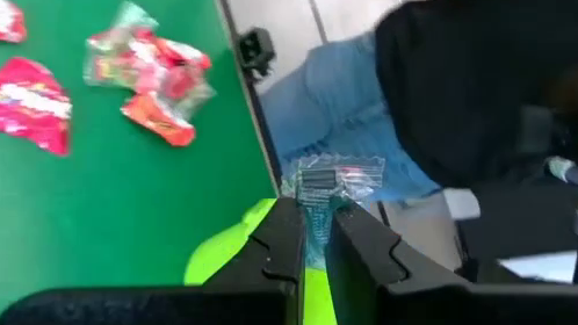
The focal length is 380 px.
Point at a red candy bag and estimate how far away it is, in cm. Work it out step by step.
Pixel: (17, 107)
Opposite edges: (12, 135), (38, 64)
Span in the image = √((38 - 12)² + (135 - 64)²) = 76 px
Actual span ≈ 6.8 cm
Depth = focal length × actual span / span in the image = 380 × 6.8 / 76 = 34.0 cm
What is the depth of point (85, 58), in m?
0.38
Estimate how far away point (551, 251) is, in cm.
217.6
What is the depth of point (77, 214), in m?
0.33
